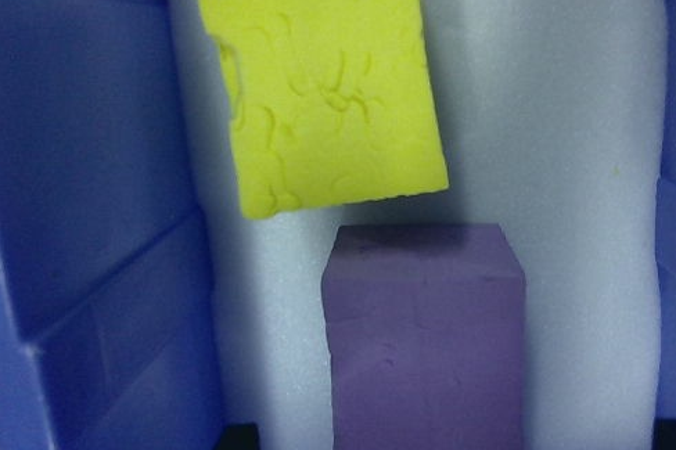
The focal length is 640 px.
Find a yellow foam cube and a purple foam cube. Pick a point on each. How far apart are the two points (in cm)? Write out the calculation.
Yellow foam cube: at (320, 82), depth ≈ 17.4 cm
Purple foam cube: at (425, 360), depth ≈ 18.9 cm
Offset across the image ≈ 8.4 cm
Depth offset = 18.9 - 17.4 = 1.5 cm
Total distance = √(offset across the image² + depth offset²) = √(8.4² + 1.5²) = 8.5 cm
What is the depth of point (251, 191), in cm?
18.0
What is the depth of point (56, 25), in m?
0.159
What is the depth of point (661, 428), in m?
0.136
